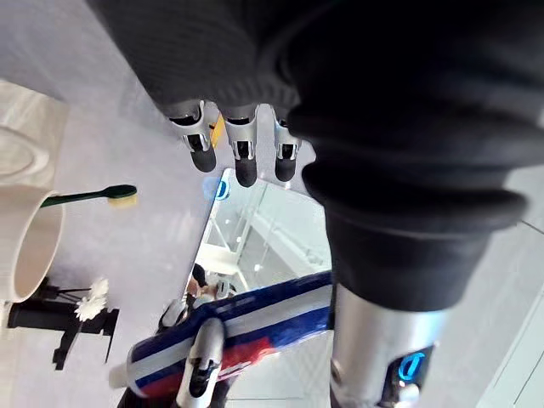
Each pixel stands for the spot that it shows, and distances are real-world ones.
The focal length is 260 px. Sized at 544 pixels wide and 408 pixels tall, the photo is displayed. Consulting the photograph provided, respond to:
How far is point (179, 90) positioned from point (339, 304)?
0.280ft

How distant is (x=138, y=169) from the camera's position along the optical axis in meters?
0.503

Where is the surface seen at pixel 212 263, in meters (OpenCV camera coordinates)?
(-0.159, 0.123, 0.614)

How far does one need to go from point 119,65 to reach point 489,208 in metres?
0.570

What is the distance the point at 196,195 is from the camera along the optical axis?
1.834ft

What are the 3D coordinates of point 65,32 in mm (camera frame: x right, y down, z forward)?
(-345, -290, 407)

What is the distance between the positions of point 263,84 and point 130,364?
0.166 meters

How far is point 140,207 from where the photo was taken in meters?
0.523

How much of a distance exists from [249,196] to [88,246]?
338 mm

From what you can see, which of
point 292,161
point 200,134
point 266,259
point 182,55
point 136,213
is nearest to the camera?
point 182,55

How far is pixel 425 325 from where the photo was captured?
0.063 meters

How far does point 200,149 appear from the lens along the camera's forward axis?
0.524 feet

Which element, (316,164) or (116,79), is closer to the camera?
(316,164)

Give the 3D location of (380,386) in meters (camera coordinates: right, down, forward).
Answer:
(0.033, 0.057, 0.084)

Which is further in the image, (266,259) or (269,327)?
(266,259)

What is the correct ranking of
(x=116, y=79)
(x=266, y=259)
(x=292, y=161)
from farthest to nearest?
(x=266, y=259) → (x=116, y=79) → (x=292, y=161)

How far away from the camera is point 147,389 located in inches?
5.66

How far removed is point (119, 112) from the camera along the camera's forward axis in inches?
18.33

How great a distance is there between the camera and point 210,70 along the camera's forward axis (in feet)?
0.239

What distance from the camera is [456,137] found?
0.046 m

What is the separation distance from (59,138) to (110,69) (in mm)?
145

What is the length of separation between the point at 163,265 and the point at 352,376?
0.563 m
